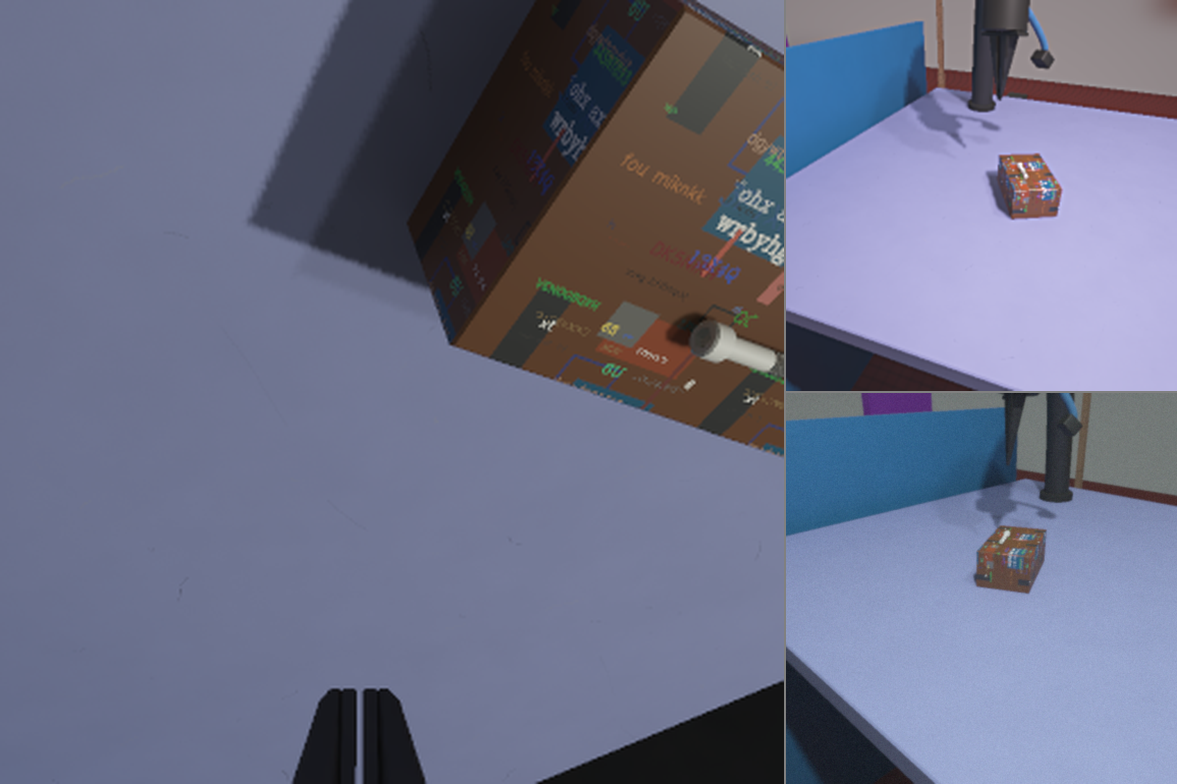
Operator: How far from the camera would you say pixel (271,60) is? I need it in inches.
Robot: Around 8.0 in.
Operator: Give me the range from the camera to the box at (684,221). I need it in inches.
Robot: Around 7.2 in.
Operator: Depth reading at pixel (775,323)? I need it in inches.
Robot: Around 8.1 in.
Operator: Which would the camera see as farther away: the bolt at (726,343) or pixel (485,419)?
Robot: Pixel (485,419).
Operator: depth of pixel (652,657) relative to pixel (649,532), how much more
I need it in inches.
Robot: Around 3.0 in.
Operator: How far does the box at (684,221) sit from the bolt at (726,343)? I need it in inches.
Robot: Around 1.3 in.
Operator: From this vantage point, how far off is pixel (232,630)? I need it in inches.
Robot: Around 14.2 in.
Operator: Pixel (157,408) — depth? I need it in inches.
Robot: Around 10.6 in.
